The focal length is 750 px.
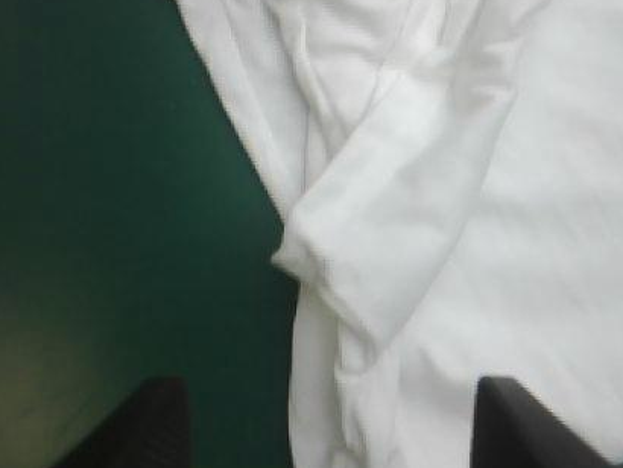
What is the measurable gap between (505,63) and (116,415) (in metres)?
0.21

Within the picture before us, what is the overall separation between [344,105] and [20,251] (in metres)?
0.14

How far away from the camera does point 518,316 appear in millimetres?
290

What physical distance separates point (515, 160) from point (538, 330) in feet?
0.22

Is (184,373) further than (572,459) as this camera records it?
Yes

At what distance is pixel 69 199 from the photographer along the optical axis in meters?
0.30

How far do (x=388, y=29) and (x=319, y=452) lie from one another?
0.16m

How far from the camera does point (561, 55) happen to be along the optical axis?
297 millimetres

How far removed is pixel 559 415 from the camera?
0.29 metres

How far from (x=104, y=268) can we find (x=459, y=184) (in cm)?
14.1

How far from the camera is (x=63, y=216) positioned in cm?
29.9

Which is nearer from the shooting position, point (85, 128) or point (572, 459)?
point (572, 459)

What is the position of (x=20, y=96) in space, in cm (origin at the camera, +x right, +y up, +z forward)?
(-11.5, 5.5, 30.3)

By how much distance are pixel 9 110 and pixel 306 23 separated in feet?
0.40

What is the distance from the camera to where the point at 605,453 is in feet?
0.94

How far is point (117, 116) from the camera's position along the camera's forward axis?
30.2 cm

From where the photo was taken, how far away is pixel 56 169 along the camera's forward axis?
30.1 cm

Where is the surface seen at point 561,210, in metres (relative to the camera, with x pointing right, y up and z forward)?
(0.098, 0.009, 0.293)

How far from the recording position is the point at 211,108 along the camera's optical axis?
0.30 meters

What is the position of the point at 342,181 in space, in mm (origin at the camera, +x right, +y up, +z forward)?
(11, 19, 267)

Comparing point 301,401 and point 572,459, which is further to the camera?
point 301,401
